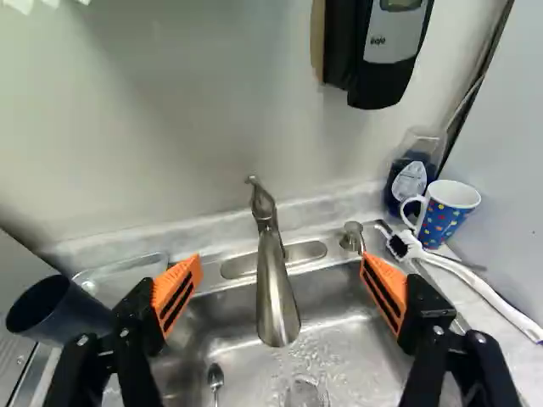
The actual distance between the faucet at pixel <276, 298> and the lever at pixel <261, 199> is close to 19cm.
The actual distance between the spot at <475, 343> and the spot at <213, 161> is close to 44cm.
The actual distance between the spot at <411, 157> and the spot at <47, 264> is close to 89cm.
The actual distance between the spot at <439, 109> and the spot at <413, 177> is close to 17cm.
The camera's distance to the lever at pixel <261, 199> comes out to 37cm.
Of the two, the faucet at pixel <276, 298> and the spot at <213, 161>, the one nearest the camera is the faucet at pixel <276, 298>.
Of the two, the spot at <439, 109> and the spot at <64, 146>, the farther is the spot at <439, 109>.
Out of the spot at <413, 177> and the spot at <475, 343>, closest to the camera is the spot at <475, 343>.
